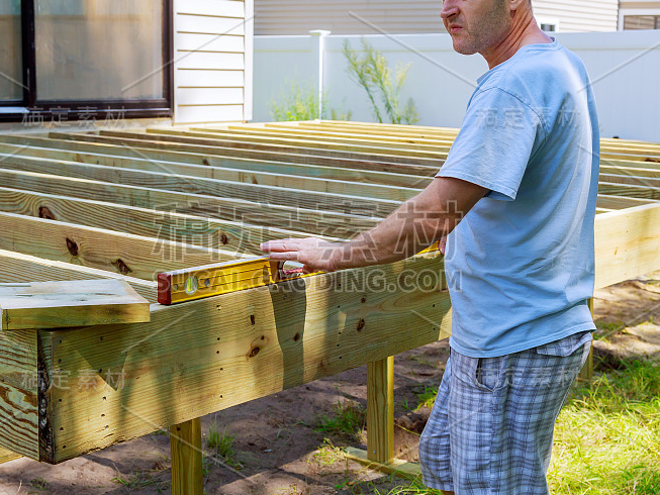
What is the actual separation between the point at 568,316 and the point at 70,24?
5.80m

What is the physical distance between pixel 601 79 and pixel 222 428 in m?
8.92

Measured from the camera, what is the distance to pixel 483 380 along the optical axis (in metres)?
2.18

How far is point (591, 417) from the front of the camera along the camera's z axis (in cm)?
459

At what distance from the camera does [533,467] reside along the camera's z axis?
223 cm

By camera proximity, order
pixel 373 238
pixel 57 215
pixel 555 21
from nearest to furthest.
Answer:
pixel 373 238
pixel 57 215
pixel 555 21

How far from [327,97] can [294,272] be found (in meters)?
12.2

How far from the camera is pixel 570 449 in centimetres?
425

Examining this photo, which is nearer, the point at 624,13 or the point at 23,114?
the point at 23,114

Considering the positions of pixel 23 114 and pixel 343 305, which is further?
pixel 23 114

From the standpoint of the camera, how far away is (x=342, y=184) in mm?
4242

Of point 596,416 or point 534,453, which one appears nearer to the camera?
point 534,453

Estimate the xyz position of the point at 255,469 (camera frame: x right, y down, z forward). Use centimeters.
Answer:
(-37, 111, 423)

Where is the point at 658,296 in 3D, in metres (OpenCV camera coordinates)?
(2.84, 0.42, 7.46)

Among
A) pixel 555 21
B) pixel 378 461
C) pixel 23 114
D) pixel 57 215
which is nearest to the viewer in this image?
pixel 57 215

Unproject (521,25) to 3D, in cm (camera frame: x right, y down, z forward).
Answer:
(47, -55, 211)

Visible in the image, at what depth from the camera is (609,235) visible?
3.70 m

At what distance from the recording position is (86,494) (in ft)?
12.8

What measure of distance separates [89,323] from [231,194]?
7.16 feet

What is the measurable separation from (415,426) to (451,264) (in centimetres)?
268

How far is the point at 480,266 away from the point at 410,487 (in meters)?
2.05

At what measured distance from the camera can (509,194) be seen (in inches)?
74.8

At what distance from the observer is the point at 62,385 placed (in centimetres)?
194
